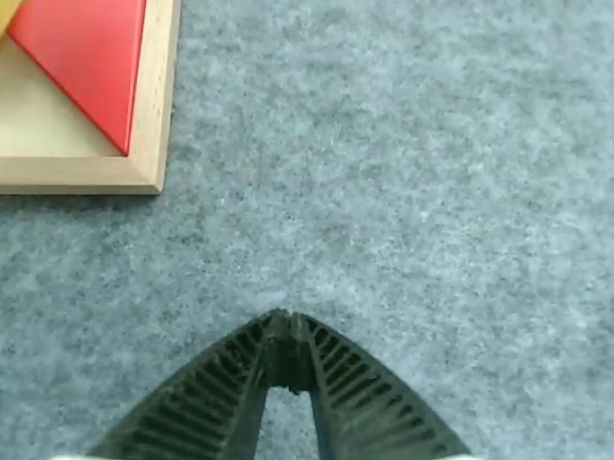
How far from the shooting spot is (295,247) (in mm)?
154

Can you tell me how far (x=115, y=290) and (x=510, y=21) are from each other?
166 millimetres

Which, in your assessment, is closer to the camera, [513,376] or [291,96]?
[513,376]

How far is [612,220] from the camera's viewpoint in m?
0.154

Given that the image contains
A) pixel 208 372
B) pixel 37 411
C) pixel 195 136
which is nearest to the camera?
pixel 208 372

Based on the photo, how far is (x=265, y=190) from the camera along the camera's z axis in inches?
6.27

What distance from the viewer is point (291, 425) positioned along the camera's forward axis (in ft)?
0.458

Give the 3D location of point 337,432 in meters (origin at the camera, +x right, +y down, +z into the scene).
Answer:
(0.005, 0.035, 0.083)

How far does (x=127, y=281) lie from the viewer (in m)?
0.151

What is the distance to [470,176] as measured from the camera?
159 mm

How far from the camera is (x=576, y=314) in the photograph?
0.146 metres

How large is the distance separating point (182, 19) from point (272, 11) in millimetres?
33

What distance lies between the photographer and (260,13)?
17.8 centimetres

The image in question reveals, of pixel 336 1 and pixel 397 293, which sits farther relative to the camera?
pixel 336 1

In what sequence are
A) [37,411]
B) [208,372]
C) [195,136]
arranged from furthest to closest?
[195,136], [37,411], [208,372]

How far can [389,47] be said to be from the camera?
0.568 ft

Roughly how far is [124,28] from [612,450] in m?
0.202

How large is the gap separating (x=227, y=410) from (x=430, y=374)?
74mm

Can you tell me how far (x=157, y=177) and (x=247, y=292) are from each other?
46 mm

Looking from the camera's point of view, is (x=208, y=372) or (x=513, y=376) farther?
(x=513, y=376)

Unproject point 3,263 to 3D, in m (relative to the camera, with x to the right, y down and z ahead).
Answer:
(-0.095, 0.011, 0.154)

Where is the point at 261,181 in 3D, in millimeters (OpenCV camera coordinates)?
(-15, -16, 160)

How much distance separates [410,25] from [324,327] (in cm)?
11.9
